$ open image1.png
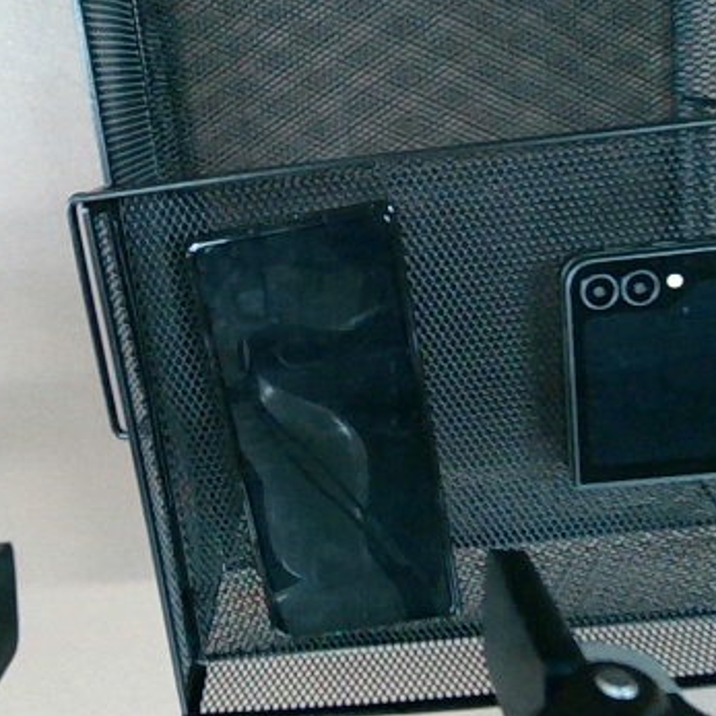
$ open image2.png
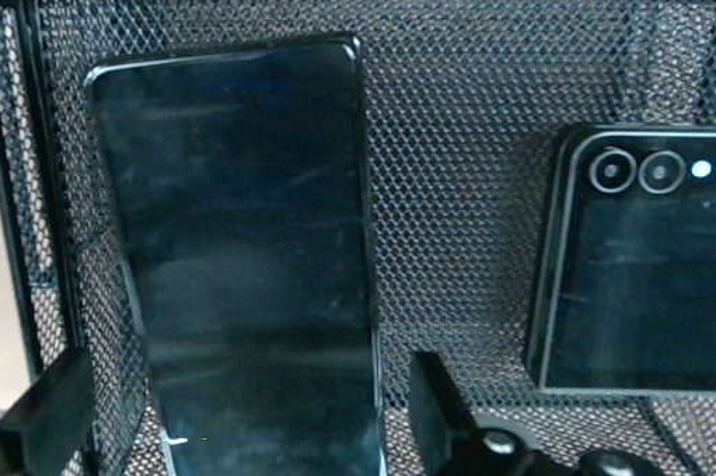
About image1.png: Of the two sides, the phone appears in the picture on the right.
